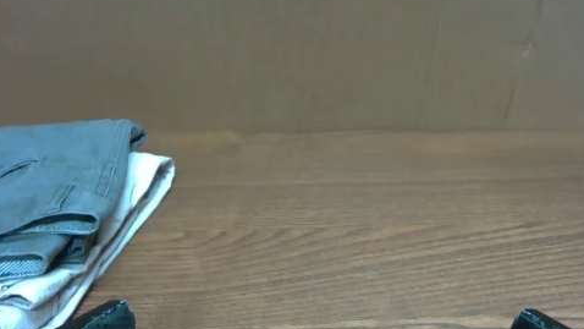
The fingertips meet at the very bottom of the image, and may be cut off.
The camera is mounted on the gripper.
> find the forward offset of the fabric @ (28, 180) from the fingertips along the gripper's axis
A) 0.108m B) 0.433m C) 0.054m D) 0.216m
D
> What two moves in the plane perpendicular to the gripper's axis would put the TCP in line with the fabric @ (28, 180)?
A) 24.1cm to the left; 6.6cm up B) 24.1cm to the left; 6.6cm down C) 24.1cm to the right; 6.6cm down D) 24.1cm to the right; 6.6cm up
B
